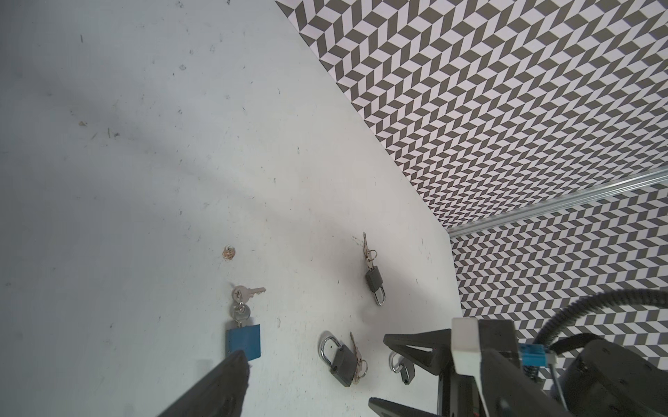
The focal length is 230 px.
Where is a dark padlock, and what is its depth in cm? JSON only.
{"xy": [344, 365], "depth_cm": 27.3}
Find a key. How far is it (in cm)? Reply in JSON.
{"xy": [242, 294], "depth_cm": 20.1}
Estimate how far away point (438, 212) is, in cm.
87.5
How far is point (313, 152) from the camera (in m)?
0.35
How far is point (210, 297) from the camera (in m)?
0.18
